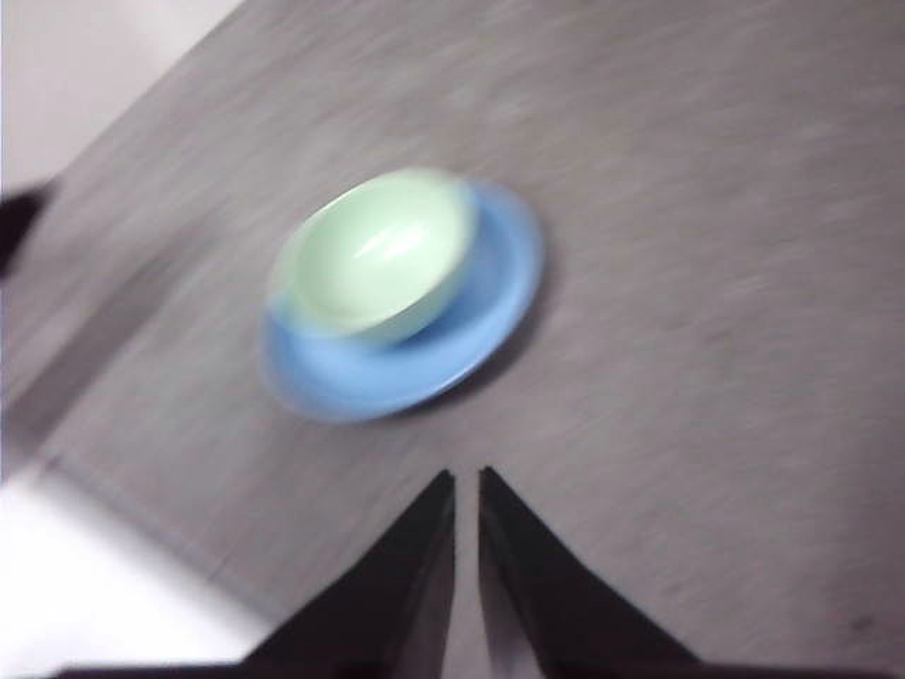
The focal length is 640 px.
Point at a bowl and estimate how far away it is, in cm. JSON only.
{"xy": [372, 268], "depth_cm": 48.5}
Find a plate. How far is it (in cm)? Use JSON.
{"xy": [337, 381], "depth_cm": 44.2}
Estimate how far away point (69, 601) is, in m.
0.408
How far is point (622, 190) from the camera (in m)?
0.476
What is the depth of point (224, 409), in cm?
47.0
